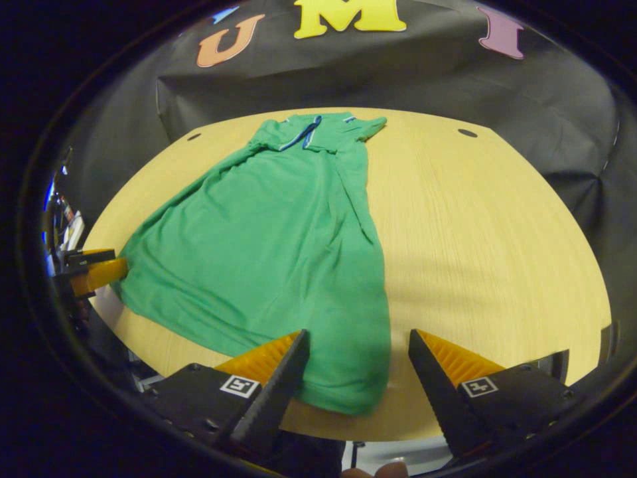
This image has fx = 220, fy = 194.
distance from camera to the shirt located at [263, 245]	21.2 centimeters.
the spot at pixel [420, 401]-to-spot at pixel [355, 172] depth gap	17.2 centimeters.
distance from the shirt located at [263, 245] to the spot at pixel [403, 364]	17.6 centimeters.
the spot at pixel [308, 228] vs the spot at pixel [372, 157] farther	The spot at pixel [372, 157].
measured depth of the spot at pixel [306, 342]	13.9 centimeters.
